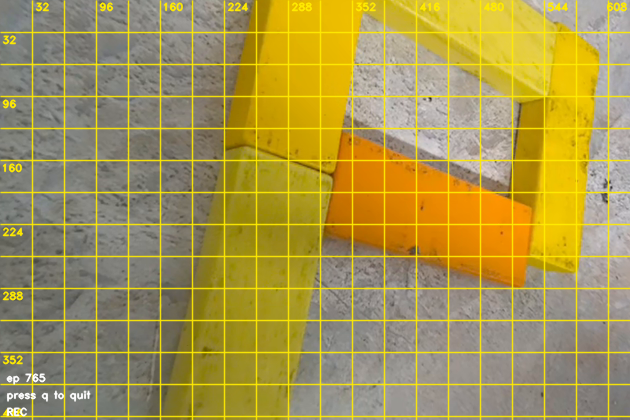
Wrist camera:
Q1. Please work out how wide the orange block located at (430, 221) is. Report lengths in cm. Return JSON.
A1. {"result_cm": 2.7}

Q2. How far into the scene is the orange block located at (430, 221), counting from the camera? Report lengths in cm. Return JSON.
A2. {"result_cm": 17.2}

